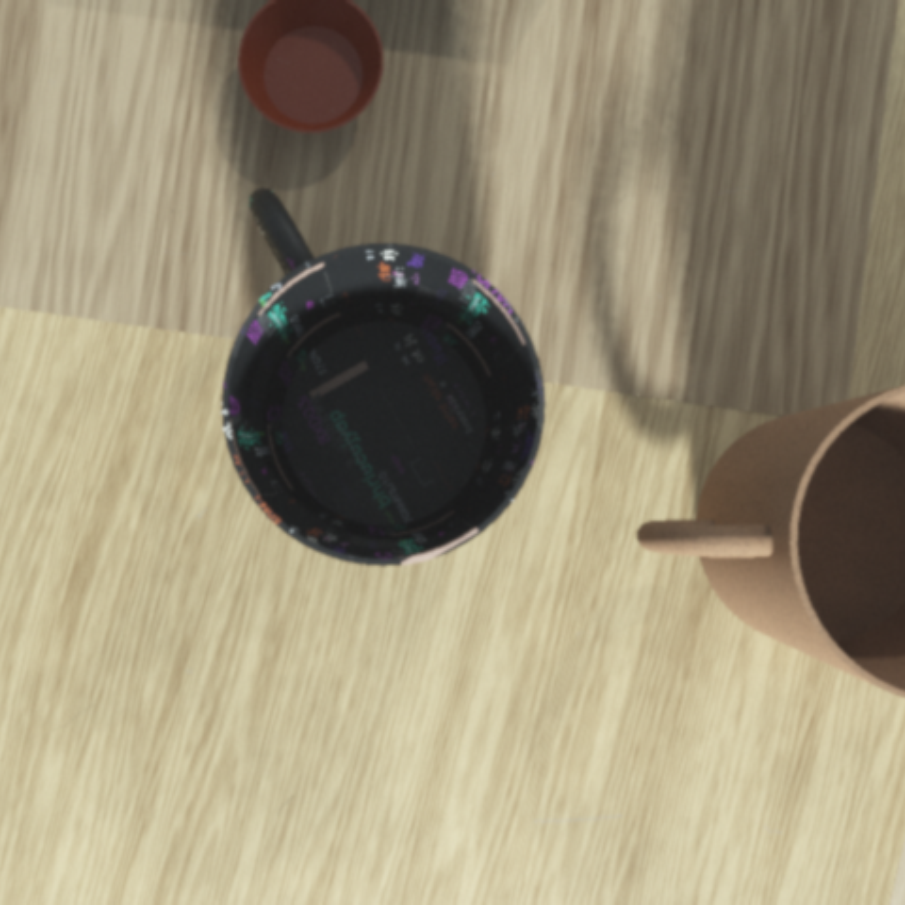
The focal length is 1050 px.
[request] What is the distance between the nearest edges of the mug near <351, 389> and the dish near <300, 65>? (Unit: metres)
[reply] 0.04
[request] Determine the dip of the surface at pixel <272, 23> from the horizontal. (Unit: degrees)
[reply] 62
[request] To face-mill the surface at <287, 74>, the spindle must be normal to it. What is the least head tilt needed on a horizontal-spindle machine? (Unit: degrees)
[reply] 90
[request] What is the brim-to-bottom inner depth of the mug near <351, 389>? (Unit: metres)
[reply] 0.09
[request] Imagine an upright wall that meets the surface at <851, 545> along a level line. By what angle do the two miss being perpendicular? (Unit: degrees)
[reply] 0
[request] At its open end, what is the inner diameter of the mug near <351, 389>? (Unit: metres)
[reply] 0.09
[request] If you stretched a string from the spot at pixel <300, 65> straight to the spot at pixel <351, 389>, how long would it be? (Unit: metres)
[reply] 0.13
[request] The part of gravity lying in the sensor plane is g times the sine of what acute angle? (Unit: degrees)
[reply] 4
